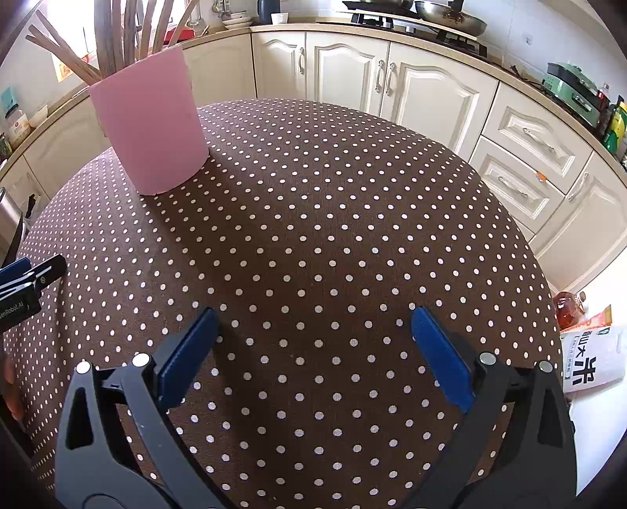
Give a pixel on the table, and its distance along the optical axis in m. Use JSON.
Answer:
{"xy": [313, 234], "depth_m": 0.140}

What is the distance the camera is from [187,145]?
0.16 metres

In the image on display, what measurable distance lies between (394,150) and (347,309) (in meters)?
0.15

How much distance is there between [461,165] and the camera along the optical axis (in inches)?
7.37

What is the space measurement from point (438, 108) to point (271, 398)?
0.91 m

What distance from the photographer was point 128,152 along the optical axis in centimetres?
12.6

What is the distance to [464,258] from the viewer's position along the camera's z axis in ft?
0.43

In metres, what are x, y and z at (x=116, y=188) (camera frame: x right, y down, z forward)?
(-0.195, -0.051, 0.173)

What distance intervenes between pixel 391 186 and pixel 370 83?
865 mm

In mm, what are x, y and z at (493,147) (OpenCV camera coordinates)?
(614, -321, 614)

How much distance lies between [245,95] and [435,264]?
56.91 inches

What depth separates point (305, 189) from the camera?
0.16 m

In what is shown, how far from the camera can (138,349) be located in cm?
9.5

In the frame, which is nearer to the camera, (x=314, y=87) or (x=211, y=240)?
(x=211, y=240)

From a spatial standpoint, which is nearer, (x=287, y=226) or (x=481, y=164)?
(x=287, y=226)

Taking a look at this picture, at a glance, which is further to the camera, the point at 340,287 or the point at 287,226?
the point at 287,226

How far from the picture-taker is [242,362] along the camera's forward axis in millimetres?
99

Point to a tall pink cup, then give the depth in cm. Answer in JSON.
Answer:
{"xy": [151, 125], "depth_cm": 12.2}

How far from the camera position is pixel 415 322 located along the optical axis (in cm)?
10.3
